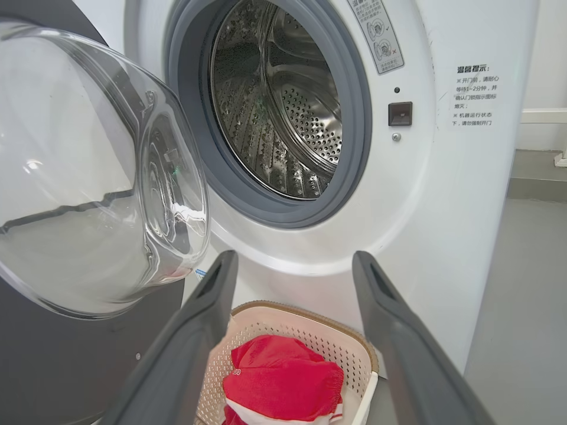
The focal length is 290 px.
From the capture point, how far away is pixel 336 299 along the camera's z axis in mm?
443

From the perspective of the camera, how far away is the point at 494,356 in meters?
0.497

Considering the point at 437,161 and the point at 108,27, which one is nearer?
the point at 437,161

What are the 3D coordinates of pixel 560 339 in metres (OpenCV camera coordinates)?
(0.496, 0.227, 0.496)

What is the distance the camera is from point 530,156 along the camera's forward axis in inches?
37.03

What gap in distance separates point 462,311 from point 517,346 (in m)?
0.308

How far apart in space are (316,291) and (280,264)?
0.075m

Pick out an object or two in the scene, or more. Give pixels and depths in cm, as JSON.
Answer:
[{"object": "basket", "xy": [356, 349], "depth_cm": 43.6}]

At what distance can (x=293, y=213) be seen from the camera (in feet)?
1.408

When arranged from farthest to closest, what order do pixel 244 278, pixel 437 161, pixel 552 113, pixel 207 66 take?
pixel 552 113
pixel 244 278
pixel 207 66
pixel 437 161

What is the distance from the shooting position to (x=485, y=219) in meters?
0.259

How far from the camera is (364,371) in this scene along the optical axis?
1.383ft

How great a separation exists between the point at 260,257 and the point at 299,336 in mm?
159

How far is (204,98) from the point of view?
465 mm

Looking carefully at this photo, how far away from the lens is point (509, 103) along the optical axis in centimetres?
20.9

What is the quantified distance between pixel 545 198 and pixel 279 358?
92.2 cm

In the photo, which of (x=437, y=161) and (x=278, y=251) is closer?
(x=437, y=161)

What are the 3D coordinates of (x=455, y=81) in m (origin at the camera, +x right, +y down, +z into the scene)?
(0.133, -0.102, 0.221)
